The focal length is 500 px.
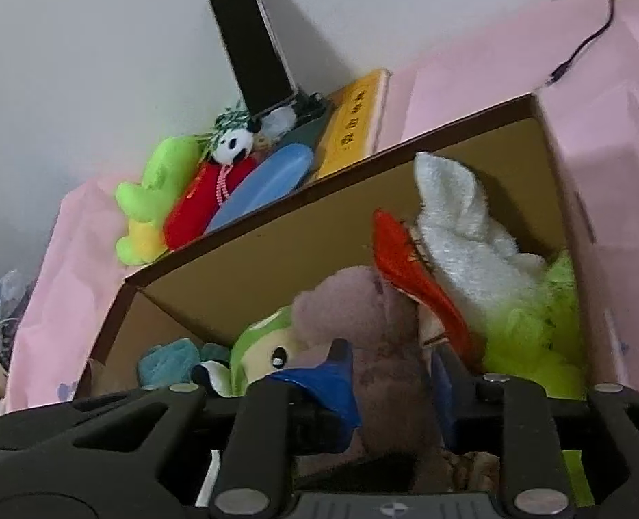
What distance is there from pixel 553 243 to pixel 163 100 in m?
0.582

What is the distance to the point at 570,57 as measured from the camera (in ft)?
1.242

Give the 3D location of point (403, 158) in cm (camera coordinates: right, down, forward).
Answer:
(4.2, -5.2, 25.4)

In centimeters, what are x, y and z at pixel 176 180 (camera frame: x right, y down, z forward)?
(-19.1, -10.1, 65.2)

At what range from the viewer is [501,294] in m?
0.223

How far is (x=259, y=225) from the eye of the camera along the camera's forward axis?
1.021ft

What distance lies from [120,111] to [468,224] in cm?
62.6

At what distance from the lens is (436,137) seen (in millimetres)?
242

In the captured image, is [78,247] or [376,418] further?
[78,247]

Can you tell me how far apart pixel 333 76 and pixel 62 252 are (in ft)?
1.661

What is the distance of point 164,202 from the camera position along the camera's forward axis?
63.2 centimetres

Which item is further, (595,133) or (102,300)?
(102,300)

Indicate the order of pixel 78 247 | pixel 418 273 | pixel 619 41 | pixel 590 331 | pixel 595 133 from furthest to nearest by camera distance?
pixel 78 247
pixel 619 41
pixel 595 133
pixel 418 273
pixel 590 331

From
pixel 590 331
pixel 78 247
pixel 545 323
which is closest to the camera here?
pixel 590 331

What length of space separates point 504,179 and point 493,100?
0.680ft

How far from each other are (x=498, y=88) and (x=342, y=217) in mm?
239

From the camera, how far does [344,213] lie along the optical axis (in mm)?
287

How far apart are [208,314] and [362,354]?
180mm

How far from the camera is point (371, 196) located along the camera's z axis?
27.4 cm

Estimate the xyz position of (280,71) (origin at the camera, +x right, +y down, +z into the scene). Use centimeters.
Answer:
(-4.7, -20.3, 53.2)

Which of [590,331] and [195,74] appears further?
[195,74]

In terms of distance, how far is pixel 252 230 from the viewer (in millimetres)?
315

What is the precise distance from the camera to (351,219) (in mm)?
288
